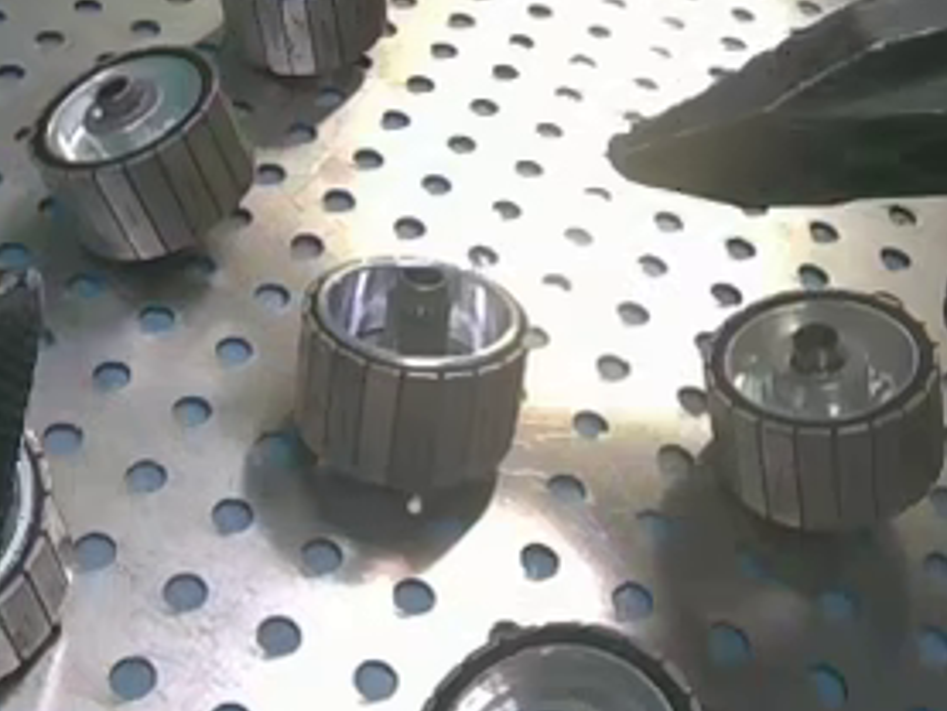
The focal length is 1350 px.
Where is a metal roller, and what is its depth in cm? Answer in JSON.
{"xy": [141, 155], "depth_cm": 22.1}
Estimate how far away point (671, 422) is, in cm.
22.8
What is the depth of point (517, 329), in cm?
20.3
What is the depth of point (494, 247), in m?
0.257
